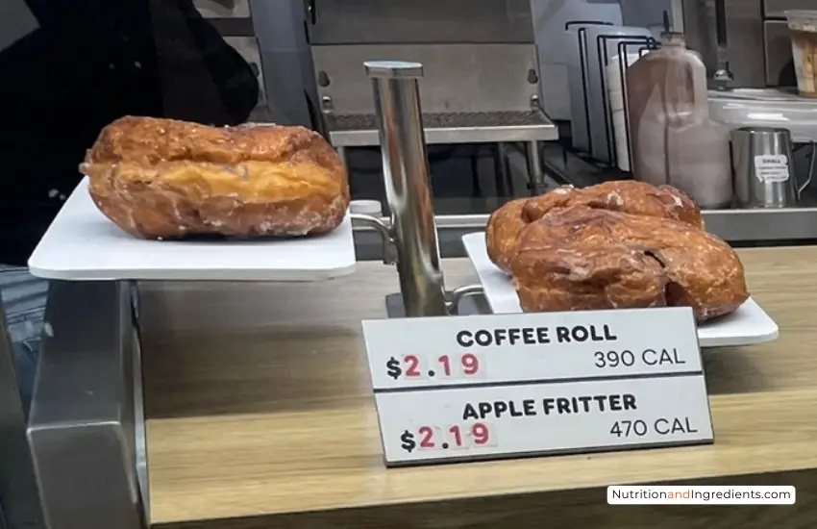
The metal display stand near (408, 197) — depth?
Looks like 73.5 centimeters.

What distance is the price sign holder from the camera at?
Approximately 63.5 centimeters.

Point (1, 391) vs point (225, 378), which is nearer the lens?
That would be point (1, 391).

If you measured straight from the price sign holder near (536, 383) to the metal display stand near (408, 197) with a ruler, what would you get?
It's about 14.0 centimeters.

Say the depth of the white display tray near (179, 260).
66.3 centimeters or so.

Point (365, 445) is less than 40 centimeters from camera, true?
No

